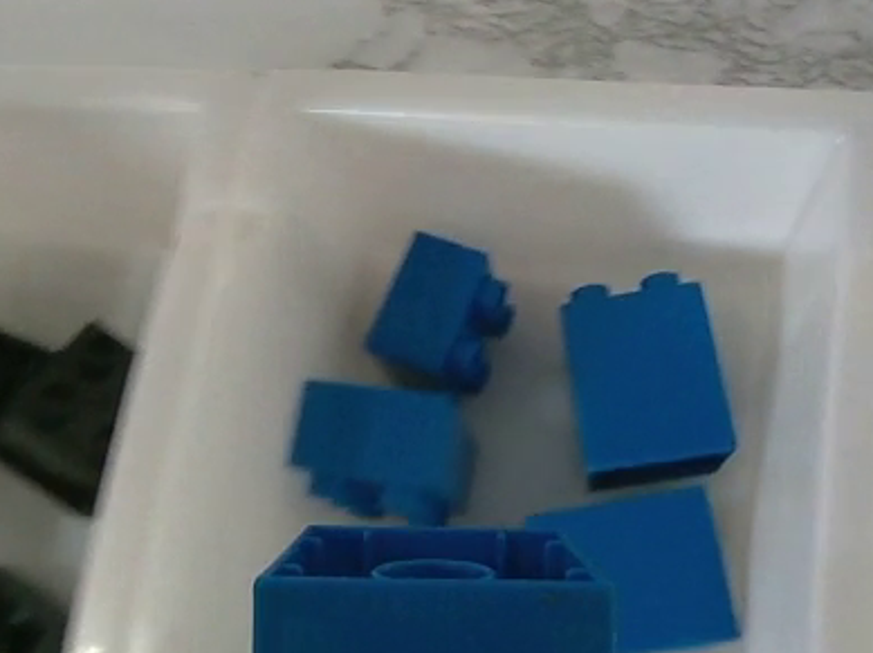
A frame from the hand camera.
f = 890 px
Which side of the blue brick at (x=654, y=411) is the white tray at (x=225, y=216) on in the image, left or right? Left.
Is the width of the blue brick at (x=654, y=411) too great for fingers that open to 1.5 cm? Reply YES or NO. YES.
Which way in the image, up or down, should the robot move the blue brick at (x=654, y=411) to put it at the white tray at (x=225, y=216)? Up.
